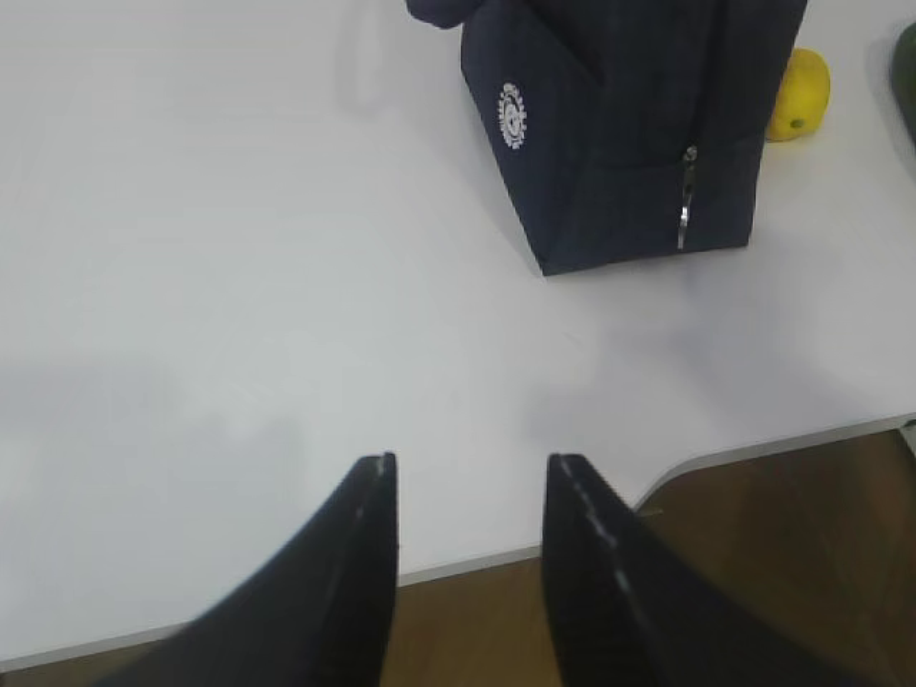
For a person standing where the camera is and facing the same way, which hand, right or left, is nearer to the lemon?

right

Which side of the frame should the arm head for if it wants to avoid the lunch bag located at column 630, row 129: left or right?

left

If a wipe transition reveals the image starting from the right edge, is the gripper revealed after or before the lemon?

after

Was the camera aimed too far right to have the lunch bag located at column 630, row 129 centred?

no

